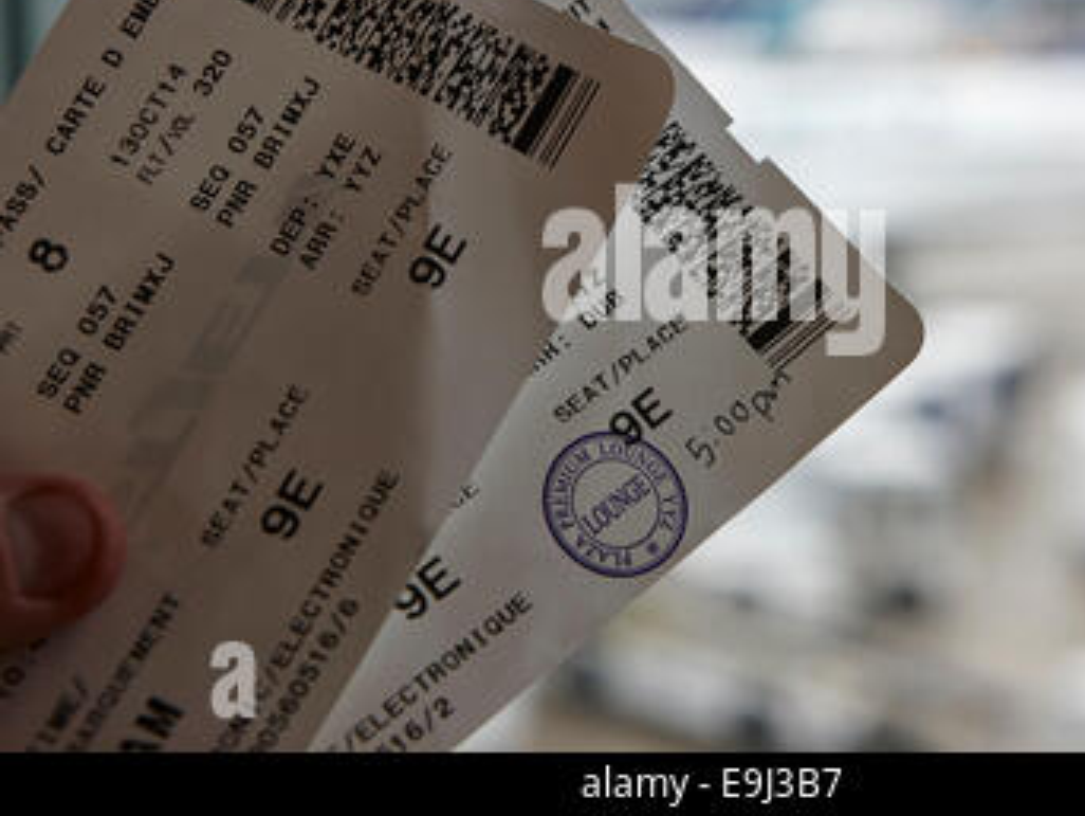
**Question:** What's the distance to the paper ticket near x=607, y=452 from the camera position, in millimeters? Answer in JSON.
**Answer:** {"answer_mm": 346}

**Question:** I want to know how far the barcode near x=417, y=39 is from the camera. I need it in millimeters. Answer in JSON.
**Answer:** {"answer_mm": 328}

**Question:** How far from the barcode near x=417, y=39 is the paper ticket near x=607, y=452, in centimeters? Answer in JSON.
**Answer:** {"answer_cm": 7.0}

